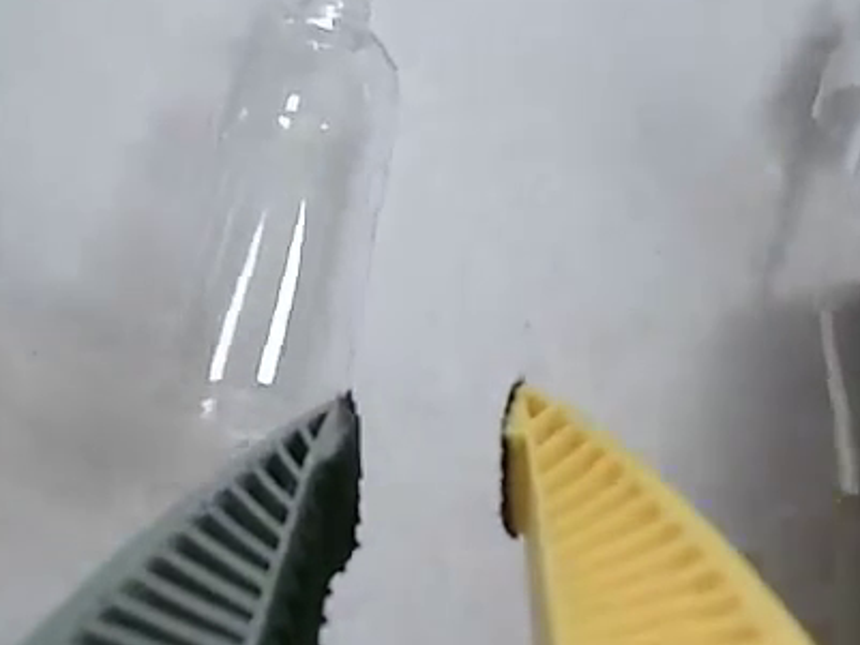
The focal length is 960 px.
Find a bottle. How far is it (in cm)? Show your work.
Location: (307, 118)
Edge pixels: (211, 194), (374, 221)
Span in the image = sqrt((374 - 211)^2 + (221 - 194)^2) = 165 px
Real span: about 4.1 cm
Depth = focal length * real span / span in the image = 960 * 4.1 / 165 = 23.9 cm
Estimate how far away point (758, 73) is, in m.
0.276
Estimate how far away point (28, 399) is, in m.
0.214
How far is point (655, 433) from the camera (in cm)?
22.7
